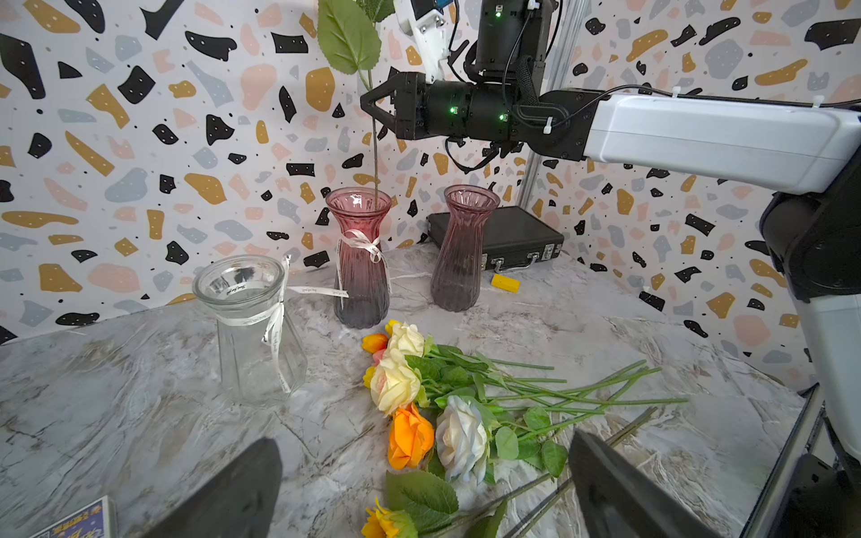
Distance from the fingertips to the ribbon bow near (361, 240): 38.1 cm.
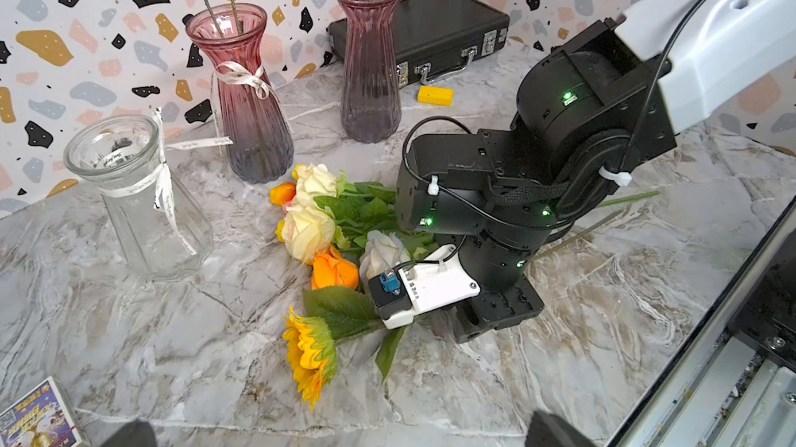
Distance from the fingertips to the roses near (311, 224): 34.8 cm.
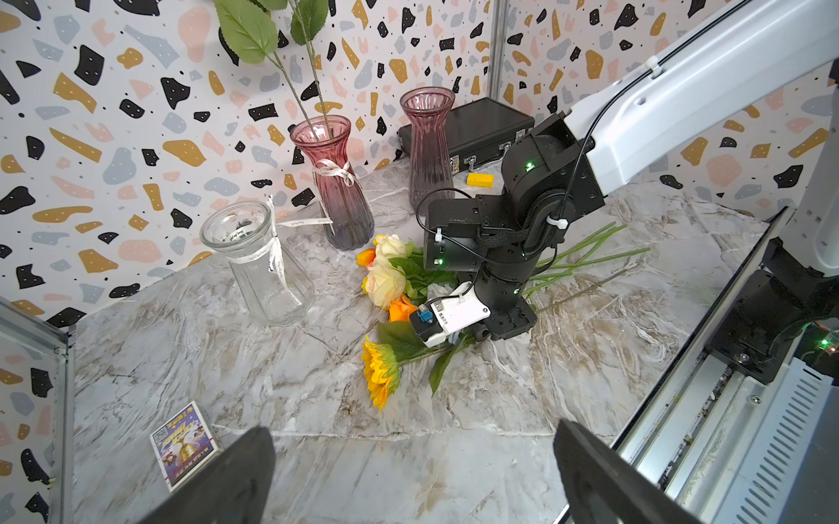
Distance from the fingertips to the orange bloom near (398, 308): 34.7 cm.
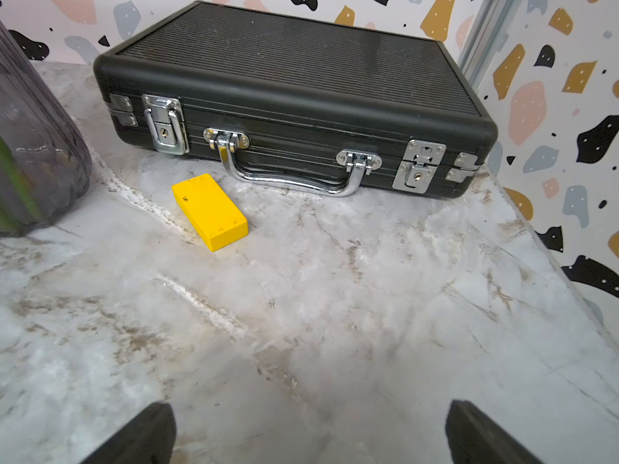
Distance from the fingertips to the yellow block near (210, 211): 15.1 cm.
